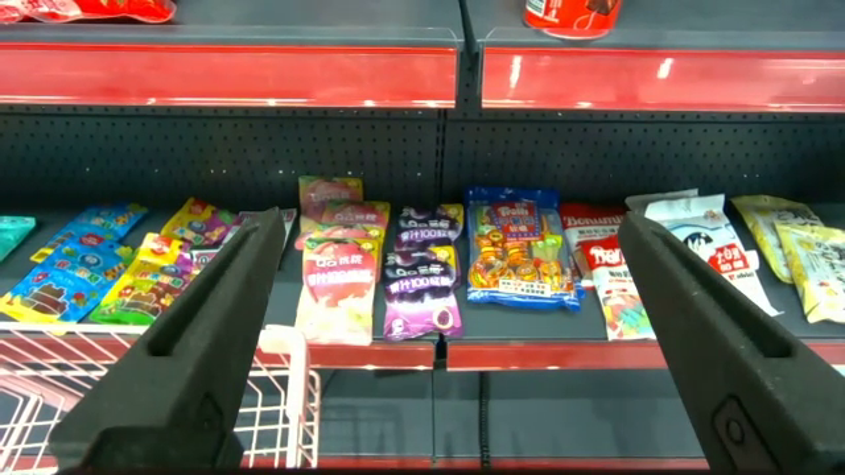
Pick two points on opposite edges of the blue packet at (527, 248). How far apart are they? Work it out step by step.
True size ≈ 15.2 cm
Endpoints: (470, 248), (567, 248)
Size in the image = 567 − 470 = 97 px
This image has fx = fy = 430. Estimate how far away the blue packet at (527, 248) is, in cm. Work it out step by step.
Depth = focal length × true size ÷ size in the image = 430 × 15.2 ÷ 97 = 67.4 cm
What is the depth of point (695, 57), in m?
0.291
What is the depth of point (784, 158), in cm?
73.2
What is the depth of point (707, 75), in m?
0.296
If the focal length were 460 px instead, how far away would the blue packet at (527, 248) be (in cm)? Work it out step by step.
Depth = focal length × true size ÷ size in the image = 460 × 15.2 ÷ 97 = 72.1 cm
